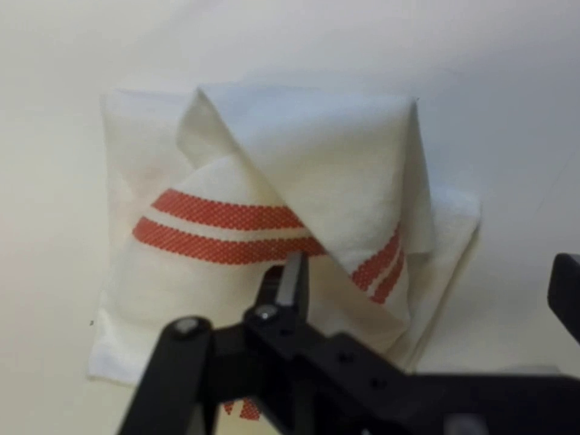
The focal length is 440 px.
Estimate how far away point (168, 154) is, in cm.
20.3
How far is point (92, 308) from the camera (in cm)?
23.0
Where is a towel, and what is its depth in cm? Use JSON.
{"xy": [261, 173], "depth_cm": 14.0}
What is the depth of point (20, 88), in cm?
20.2
